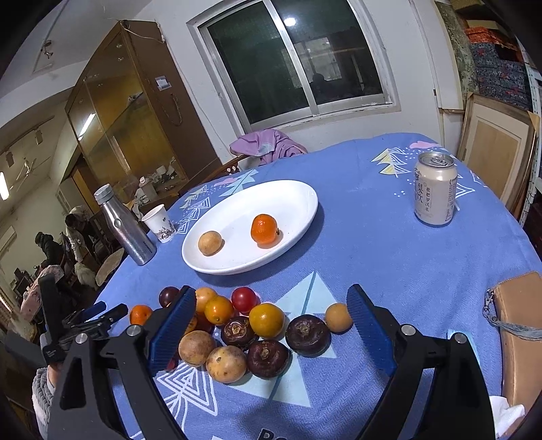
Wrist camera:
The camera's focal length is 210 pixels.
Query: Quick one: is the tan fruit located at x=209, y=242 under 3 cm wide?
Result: no
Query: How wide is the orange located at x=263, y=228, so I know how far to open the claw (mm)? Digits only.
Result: 41
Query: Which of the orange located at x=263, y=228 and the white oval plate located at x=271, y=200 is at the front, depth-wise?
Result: orange
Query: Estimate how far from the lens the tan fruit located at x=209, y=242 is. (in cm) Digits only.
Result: 35.1
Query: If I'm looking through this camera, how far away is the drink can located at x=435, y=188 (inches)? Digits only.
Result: 7.8
